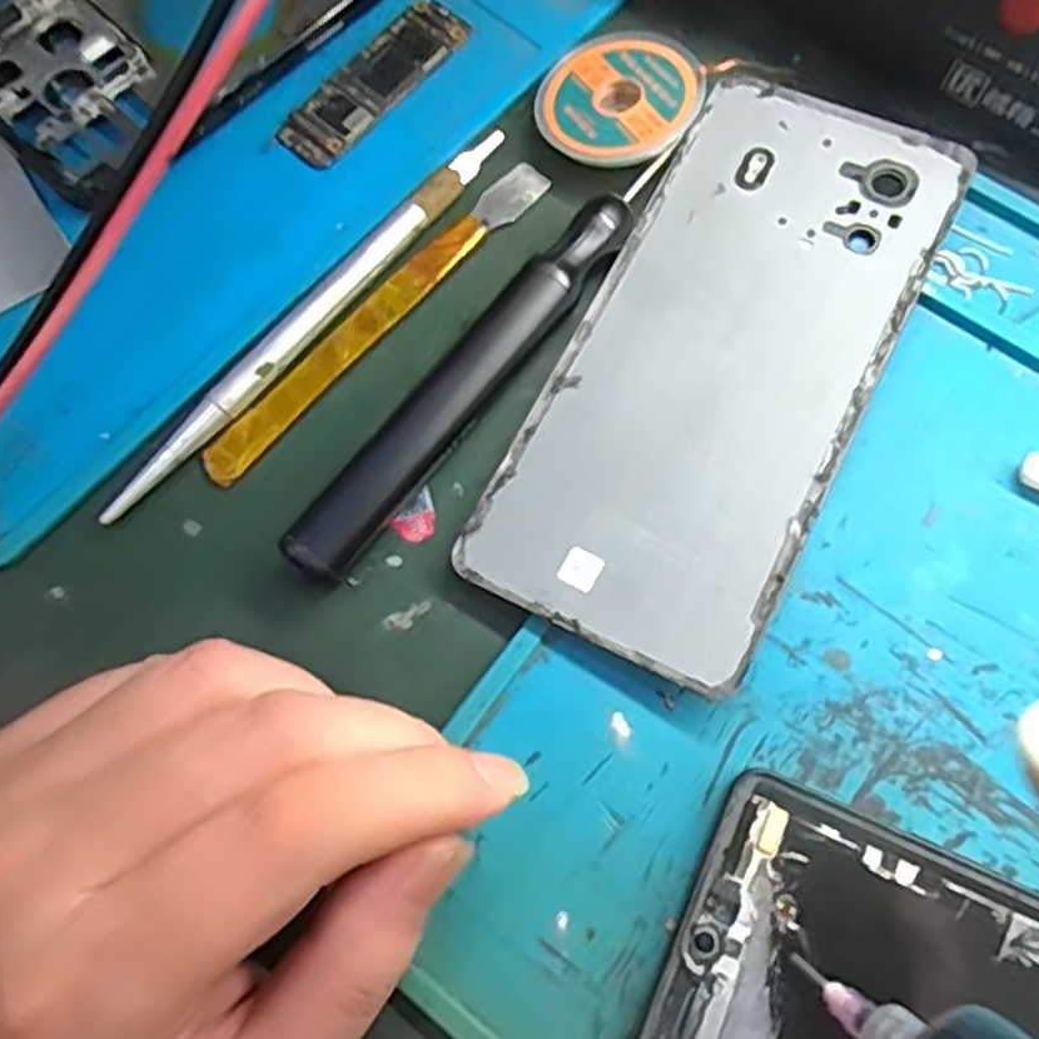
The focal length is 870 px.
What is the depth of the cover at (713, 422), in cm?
22.0
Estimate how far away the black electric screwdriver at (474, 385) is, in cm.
21.8
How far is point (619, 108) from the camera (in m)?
0.233
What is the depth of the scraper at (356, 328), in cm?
23.2
